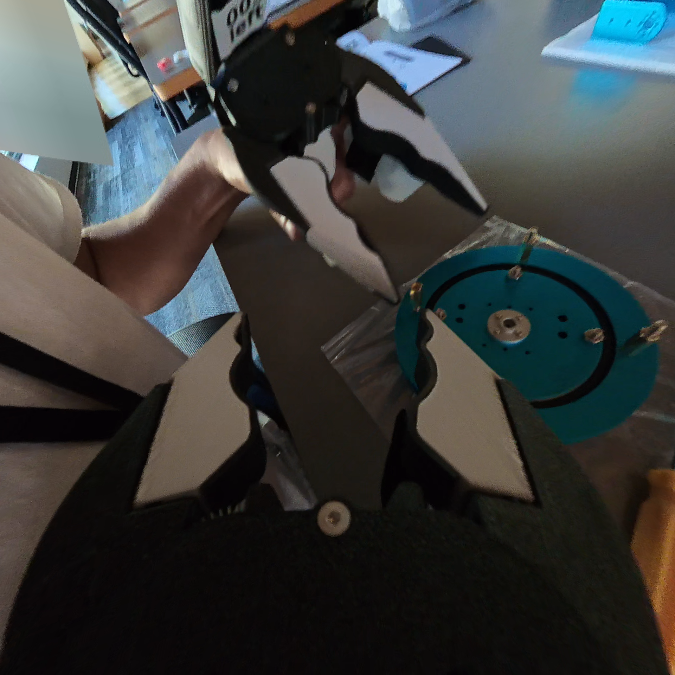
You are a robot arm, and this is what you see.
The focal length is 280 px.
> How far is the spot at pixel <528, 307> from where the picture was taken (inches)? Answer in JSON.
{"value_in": 6}
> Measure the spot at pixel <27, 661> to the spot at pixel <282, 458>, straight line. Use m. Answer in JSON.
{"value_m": 0.15}
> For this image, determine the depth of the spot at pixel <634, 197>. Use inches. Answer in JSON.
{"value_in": 8}
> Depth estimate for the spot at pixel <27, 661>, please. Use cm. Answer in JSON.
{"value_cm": 4}
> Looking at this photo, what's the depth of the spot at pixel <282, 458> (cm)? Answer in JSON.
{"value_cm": 18}
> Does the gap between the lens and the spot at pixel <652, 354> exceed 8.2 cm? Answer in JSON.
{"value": true}
